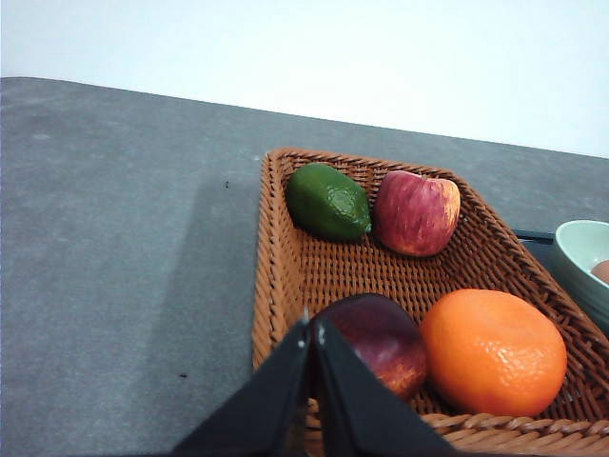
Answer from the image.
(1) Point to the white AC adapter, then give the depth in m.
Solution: This image doesn't seem to have a white AC adapter in it.
(2) Locate the green avocado-like fruit with one point.
Solution: x=327, y=201
(3) Jaw opening for the apple at x=416, y=211?
Solution: Approximately 0.069 meters.
(4) Where in the image can you see an orange fruit?
Solution: x=493, y=352
(5) Estimate how far from the lens the basket at x=276, y=286 is.
Solution: Approximately 0.230 meters.
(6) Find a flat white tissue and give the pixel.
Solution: No flat white tissue in view, so I can't say.
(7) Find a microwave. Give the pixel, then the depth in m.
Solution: The camera can't see the microwave from here.
